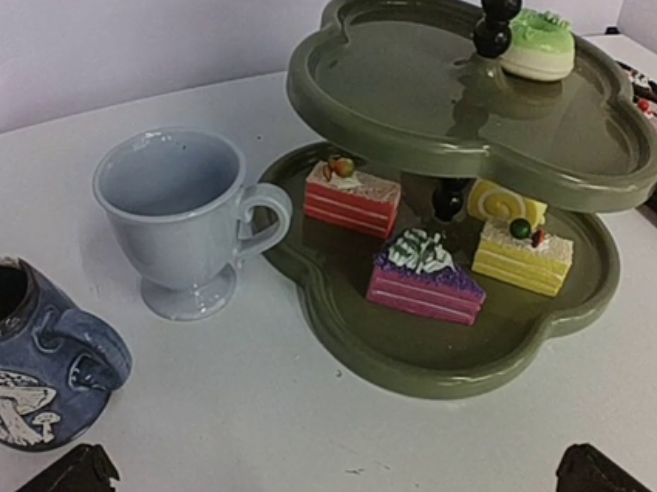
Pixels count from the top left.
Operator: Which way would a fan aimed from the white cup at the purple-topped cake at 416,280 push the air, right or left as seen by the camera?
Robot: Right
Operator: If the red cake at 347,197 and the yellow cake at 532,266 were packed into a tray keeping their left-to-right order from the photo, which end would the yellow cake at 532,266 go in, right or left?
Robot: Right
Operator: To find the red cake at 347,197 in the image after spotting the yellow cake at 532,266, should I look left or right?
Robot: Left
Operator: Suppose the frame were flipped horizontally; would the white cup then be rightward of the purple-topped cake at 416,280?
Robot: Yes
